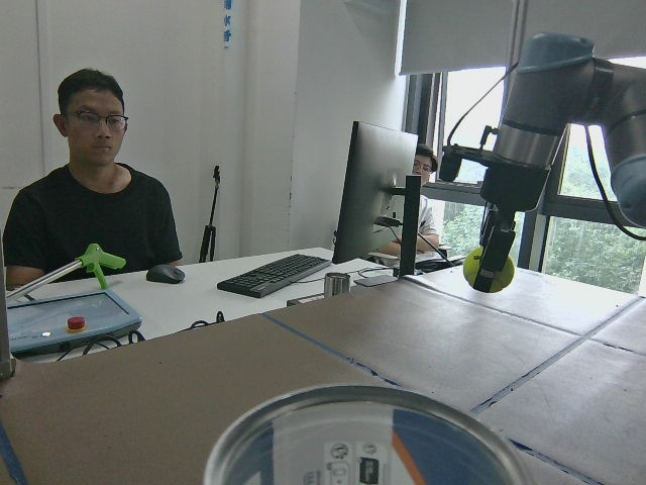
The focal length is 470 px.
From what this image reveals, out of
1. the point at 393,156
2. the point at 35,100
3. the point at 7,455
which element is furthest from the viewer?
the point at 35,100

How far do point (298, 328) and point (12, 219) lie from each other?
93.1cm

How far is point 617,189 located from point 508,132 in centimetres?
14.4

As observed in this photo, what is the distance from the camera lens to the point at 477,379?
0.631 m

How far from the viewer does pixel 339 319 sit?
32.18 inches

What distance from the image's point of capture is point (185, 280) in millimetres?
1286

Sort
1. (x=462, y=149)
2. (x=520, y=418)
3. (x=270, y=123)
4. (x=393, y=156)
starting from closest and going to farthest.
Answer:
(x=520, y=418)
(x=462, y=149)
(x=393, y=156)
(x=270, y=123)

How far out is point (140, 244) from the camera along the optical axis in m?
1.423

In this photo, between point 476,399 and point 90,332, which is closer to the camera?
point 476,399

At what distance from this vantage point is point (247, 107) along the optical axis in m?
2.396

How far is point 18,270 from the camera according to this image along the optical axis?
3.941 ft

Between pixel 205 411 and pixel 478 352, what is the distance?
42.1 centimetres

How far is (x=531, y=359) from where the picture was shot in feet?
2.313

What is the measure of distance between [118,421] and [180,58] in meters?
2.215

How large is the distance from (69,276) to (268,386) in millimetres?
783

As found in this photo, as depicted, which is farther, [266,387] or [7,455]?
[266,387]

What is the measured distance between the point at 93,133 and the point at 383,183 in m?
0.784

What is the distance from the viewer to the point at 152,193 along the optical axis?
1.449 meters

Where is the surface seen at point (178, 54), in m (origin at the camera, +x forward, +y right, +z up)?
(2.320, -0.718, 0.945)

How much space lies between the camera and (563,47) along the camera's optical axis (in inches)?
21.53

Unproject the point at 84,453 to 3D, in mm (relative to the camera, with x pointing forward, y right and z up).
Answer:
(431, -220, -191)

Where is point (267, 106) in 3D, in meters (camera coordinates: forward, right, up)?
(2.322, -0.274, 0.685)

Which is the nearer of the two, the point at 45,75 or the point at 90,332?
the point at 90,332
